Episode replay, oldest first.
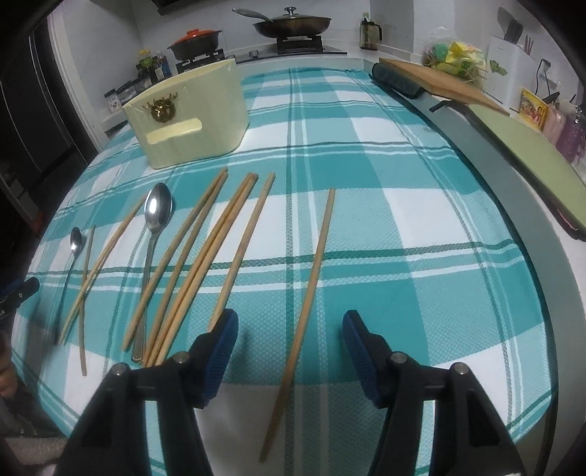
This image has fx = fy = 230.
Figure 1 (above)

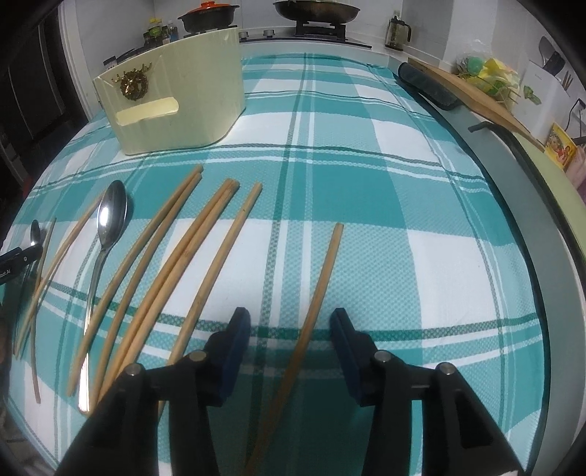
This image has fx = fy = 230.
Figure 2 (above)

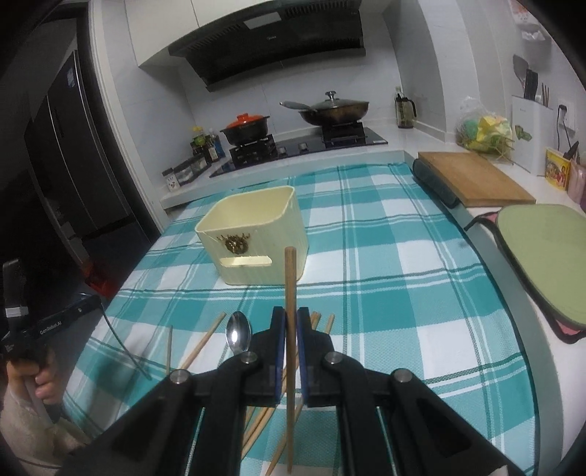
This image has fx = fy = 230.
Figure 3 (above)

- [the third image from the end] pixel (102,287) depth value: 18.5 cm
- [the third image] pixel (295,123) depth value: 114.6 cm
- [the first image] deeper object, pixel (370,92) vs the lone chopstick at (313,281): pixel (370,92)
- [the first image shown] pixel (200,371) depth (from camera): 6.6 cm
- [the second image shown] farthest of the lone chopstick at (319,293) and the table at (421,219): the table
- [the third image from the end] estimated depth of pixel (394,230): 18.4 cm
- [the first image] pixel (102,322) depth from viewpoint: 16.2 cm
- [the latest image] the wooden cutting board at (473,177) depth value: 35.4 cm
